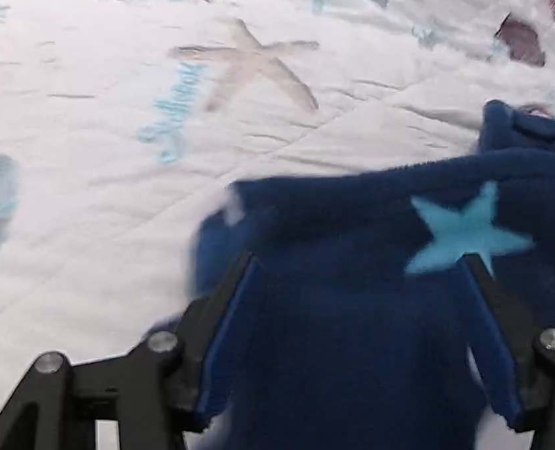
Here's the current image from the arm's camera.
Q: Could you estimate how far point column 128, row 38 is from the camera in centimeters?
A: 26.2 cm
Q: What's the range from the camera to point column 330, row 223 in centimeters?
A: 16.2 cm
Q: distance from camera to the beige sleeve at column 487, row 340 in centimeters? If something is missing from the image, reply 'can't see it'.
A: can't see it
